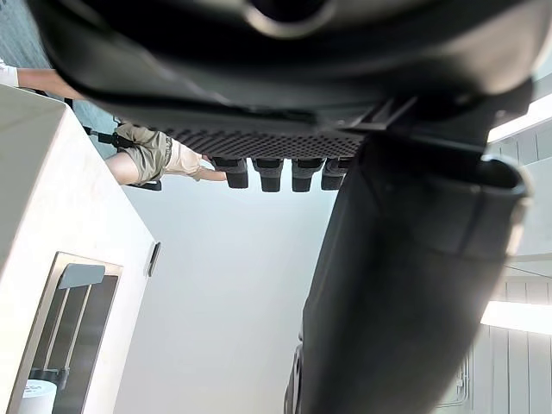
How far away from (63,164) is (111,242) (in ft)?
0.96

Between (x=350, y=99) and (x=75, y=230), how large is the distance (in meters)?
0.41

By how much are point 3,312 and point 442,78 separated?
345 millimetres

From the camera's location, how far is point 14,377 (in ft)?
0.85

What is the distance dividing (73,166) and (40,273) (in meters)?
0.12

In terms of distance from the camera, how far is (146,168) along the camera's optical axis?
1490mm

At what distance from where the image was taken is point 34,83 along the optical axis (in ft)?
3.29

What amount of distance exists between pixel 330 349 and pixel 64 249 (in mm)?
389

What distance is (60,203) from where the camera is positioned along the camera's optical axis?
28.7 cm

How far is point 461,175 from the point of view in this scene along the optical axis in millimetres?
41

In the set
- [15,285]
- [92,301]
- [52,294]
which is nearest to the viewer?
[15,285]

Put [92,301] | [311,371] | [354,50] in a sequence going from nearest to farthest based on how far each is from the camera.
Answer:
[354,50], [311,371], [92,301]

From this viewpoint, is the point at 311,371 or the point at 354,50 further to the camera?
the point at 311,371

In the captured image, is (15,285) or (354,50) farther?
(15,285)

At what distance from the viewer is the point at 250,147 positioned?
0.09 meters

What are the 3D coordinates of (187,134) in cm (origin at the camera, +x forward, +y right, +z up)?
(7.1, -2.8, 2.4)

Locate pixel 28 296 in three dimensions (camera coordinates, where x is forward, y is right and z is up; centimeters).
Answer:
(25.9, -26.6, -7.5)

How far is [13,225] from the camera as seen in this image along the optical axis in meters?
0.22

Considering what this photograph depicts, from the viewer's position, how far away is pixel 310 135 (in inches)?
2.51

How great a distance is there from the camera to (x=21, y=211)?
0.727ft

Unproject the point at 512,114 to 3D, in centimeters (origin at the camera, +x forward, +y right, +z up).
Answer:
(4.5, 4.0, 1.9)

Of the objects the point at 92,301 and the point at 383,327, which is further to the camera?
the point at 92,301

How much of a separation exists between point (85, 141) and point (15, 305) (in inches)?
7.59
